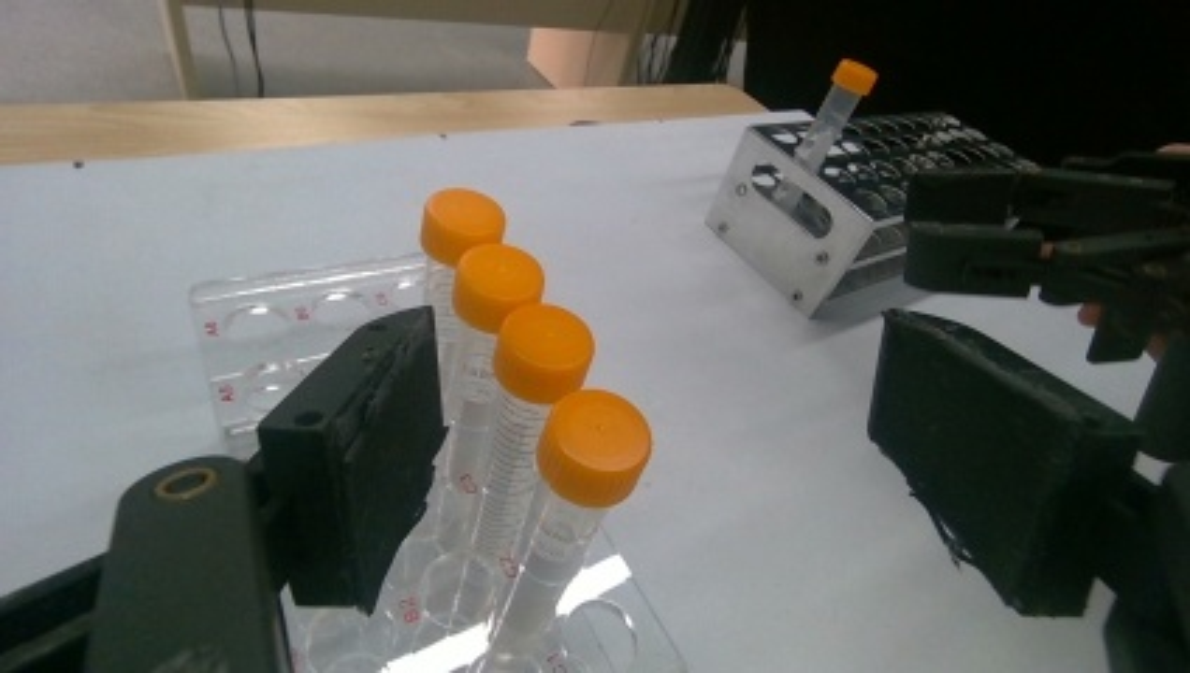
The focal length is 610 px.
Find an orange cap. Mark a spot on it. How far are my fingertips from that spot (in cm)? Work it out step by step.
Where the fingertips would meet: pixel (648, 347), depth ≈ 11.2 cm
Orange cap: pixel (461, 217), depth ≈ 15.3 cm
Ahead = object depth − fingertip depth = 15.3 − 11.2 = 4.1 cm
Right of the fingertips ≈ -4.3 cm
Down from the fingertips ≈ -3.2 cm
Total distance = √(ahead² + right² + down²) = √(4.1² + (-4.3)² + (-3.2)²) = 6.7 cm
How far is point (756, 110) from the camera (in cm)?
65.1
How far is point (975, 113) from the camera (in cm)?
102.1
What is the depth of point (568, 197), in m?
0.40
